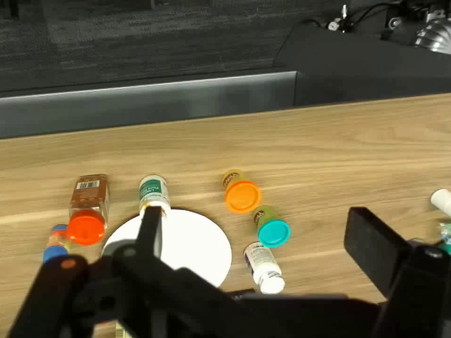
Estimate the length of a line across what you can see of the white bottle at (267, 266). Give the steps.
True size ≈ 4.4 cm
Edge pixels: (252, 273), (276, 263)
Size in the image = √((276 - 252)² + (273 - 263)²) = 26 px
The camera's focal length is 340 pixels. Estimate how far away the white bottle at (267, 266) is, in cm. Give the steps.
Depth = focal length × true size / size in the image = 340 × 4.4 / 26 = 57.5 cm
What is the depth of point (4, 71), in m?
1.432
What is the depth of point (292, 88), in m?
1.267
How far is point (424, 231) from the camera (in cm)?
65.0
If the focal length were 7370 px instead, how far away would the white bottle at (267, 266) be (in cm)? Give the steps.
Depth = focal length × true size / size in the image = 7370 × 4.4 / 26 = 1247.2 cm
